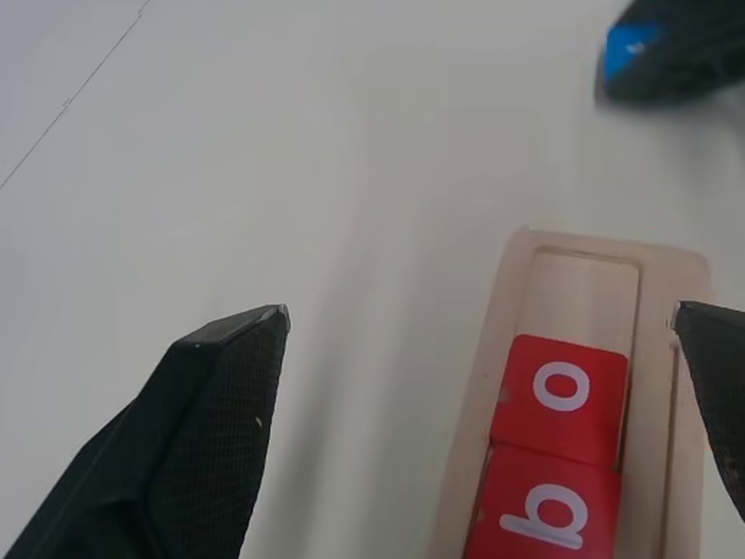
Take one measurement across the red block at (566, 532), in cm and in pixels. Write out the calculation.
Real span ≈ 3.0 cm
Edge pixels: (479, 511), (613, 544)
Apparent span = sqrt((613 - 479)^2 + (544 - 511)^2) = 138 px
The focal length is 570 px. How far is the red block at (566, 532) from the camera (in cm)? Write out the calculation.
Depth = focal length * real span / apparent span = 570 * 3.0 / 138 = 12.4 cm
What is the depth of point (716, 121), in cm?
20.5
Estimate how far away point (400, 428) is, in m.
0.163
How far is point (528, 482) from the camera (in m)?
0.130
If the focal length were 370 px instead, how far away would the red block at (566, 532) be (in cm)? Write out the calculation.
Depth = focal length * real span / apparent span = 370 * 3.0 / 138 = 8.0 cm
